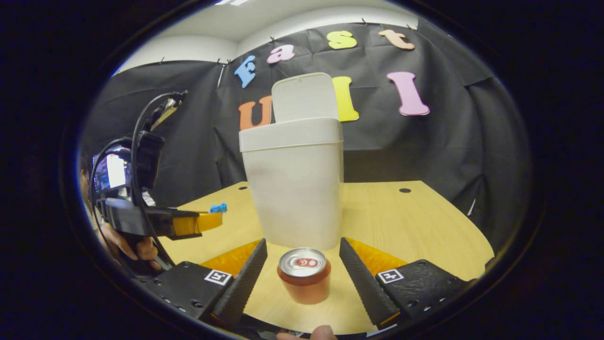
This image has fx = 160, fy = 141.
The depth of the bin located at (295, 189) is two hundred seventy-four millimetres.
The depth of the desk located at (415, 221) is three hundred twenty millimetres.
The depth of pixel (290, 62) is seven hundred twenty-one millimetres.
